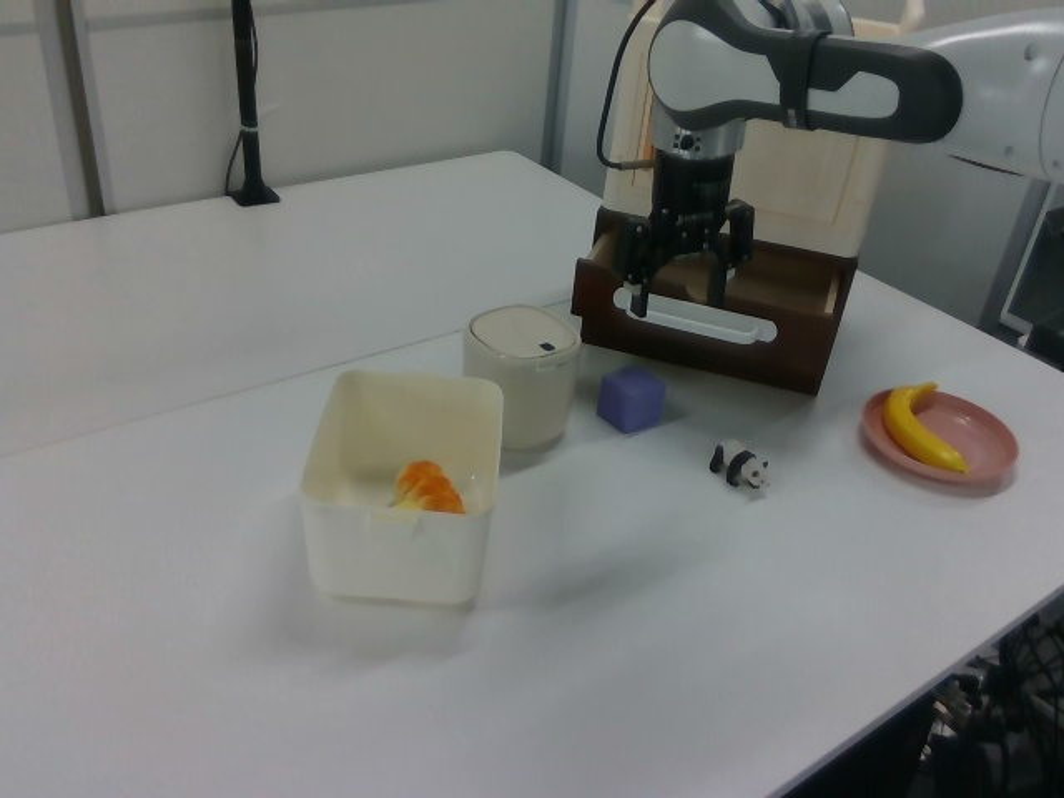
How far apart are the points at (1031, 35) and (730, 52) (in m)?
0.20
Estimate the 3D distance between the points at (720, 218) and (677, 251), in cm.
5.4
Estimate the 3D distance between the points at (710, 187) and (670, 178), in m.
0.04
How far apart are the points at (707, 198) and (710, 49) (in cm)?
21.0
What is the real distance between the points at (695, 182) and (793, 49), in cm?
23.3
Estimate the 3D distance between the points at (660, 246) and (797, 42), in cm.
30.5
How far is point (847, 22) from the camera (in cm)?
81.0
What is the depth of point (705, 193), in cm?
93.8
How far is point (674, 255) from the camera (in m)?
0.99
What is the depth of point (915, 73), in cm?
65.2
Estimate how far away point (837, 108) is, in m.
0.69
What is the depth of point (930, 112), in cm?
65.5
